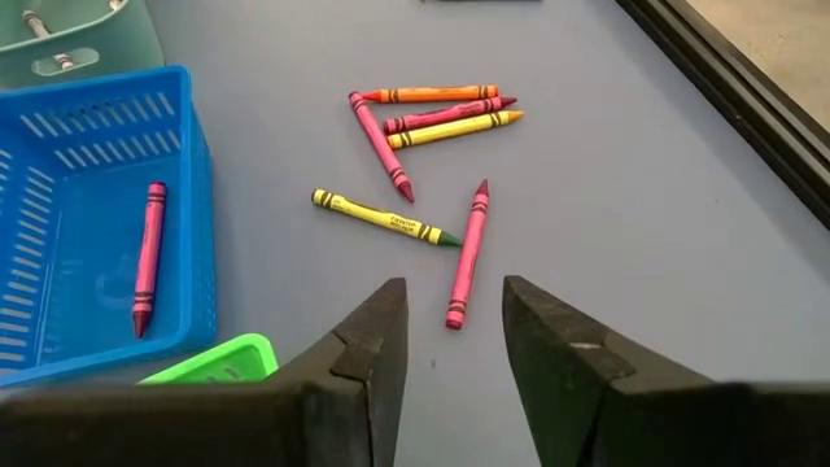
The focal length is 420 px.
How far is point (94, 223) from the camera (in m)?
0.242
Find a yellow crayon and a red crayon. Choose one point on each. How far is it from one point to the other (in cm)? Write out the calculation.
Yellow crayon: pixel (330, 200), depth: about 24.4 cm
Red crayon: pixel (153, 215), depth: about 23.6 cm
Offset across the image: about 9.9 cm
Depth offset = 24.4 - 23.6 = 0.8 cm
Total distance = sqrt(offset across the image^2 + depth offset^2) = sqrt(9.9^2 + 0.8^2) = 9.9 cm
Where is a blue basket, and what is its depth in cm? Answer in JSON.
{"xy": [101, 135], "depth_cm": 24.0}
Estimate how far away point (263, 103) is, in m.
0.285
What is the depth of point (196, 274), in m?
0.183
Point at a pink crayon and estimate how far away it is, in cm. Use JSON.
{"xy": [457, 311], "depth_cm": 21.5}
